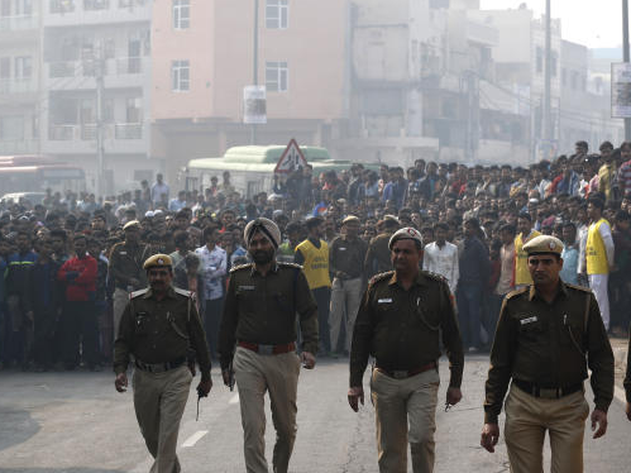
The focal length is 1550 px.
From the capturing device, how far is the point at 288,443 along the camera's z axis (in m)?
10.7

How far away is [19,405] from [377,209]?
1620 cm

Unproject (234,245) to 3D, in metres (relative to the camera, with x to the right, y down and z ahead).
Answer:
(-1.17, 0.14, 22.31)

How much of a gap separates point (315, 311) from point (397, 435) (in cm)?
124

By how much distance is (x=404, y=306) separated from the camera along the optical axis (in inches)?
383

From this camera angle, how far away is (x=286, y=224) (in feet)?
84.5

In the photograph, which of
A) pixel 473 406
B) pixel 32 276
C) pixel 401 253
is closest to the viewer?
pixel 401 253

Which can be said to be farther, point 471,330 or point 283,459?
point 471,330

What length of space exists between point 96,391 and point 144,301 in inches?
297

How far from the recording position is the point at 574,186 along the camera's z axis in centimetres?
2742

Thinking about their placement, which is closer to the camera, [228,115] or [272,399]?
[272,399]

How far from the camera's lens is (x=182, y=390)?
10.8 m

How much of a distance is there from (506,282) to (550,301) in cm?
1391

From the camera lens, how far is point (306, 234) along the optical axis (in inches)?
872

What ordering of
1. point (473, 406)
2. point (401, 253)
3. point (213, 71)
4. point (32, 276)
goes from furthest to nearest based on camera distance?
point (213, 71) → point (32, 276) → point (473, 406) → point (401, 253)

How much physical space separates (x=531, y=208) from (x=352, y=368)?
15604mm

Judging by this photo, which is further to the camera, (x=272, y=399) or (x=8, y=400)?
(x=8, y=400)

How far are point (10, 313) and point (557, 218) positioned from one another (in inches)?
325

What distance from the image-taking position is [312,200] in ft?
120

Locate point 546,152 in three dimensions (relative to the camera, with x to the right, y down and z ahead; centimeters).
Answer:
(1071, -390, 7184)

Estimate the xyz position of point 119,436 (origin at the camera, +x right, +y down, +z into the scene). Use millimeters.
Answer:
(-1768, 1807, 13965)

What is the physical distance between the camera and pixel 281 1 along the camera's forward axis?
2982 inches

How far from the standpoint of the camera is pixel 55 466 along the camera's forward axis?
1233 cm
